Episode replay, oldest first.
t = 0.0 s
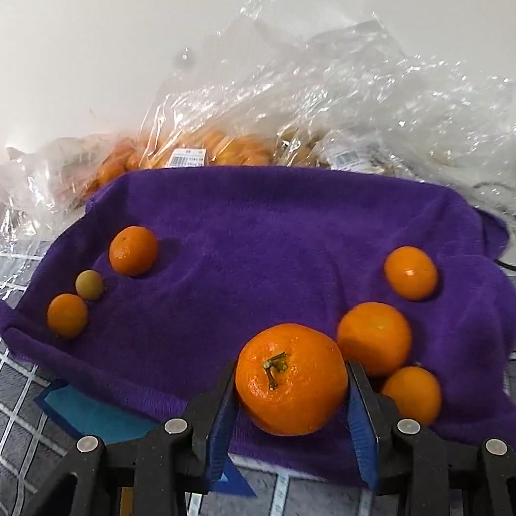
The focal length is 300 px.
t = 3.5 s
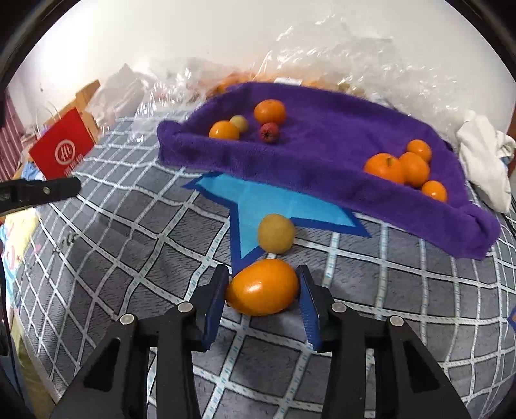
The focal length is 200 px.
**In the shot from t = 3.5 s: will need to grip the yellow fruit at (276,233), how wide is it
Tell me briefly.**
The real width of the yellow fruit at (276,233) is roughly 2.6 cm.

